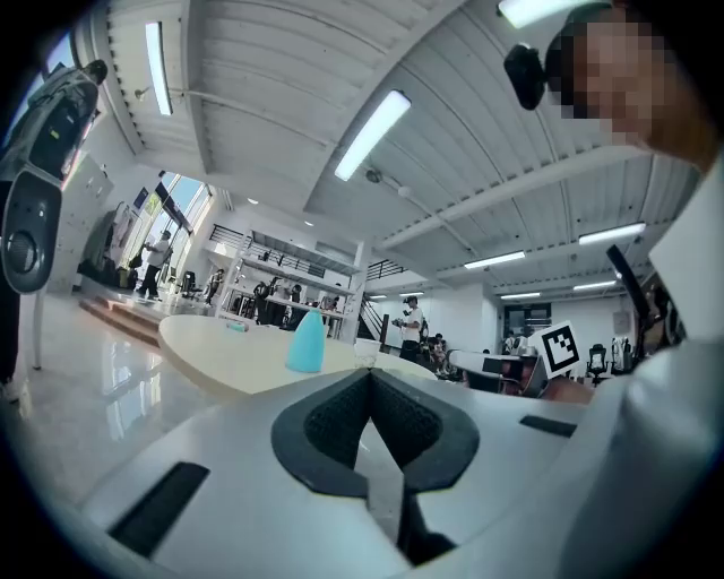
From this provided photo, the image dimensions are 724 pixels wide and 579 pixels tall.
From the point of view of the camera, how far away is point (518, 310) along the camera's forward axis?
499.4 centimetres

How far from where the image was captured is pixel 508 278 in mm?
4160

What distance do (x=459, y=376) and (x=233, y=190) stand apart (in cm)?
641.9

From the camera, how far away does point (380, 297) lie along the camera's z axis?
7.091m

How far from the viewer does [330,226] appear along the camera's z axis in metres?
3.288

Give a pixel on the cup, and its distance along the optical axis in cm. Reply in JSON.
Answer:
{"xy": [367, 351], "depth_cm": 45.3}

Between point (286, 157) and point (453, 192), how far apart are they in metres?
2.465

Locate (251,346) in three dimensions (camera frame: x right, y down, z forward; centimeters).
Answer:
(-31.7, 16.4, 41.2)

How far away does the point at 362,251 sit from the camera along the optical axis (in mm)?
3495

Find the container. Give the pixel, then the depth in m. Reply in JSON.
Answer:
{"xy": [304, 344], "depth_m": 0.339}

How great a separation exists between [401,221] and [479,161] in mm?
1699

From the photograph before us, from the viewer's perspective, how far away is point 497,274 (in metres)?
4.096

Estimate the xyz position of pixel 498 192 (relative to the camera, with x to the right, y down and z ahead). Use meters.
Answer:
(1.740, -1.251, 1.742)

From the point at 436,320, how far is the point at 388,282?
2.134m

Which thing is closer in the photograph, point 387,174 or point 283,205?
point 387,174

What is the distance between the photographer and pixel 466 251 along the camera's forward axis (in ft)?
11.436

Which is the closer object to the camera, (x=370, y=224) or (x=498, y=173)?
(x=498, y=173)

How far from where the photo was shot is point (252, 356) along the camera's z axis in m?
0.324

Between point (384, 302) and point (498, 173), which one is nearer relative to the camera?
point (498, 173)
